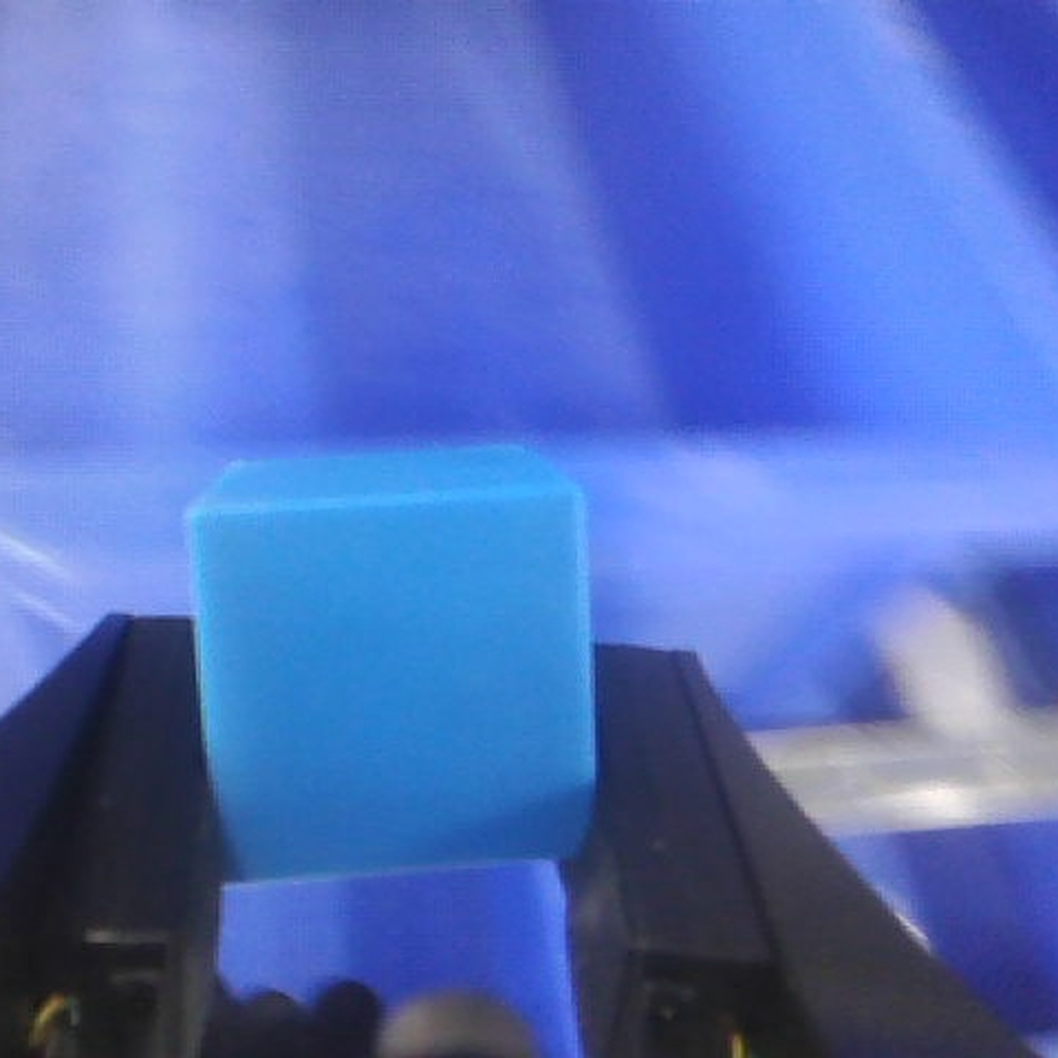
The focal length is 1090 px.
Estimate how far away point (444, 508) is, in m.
0.092
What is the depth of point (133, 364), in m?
0.414
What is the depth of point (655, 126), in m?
0.443
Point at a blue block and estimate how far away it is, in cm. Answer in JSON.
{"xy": [391, 600], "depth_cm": 9.4}
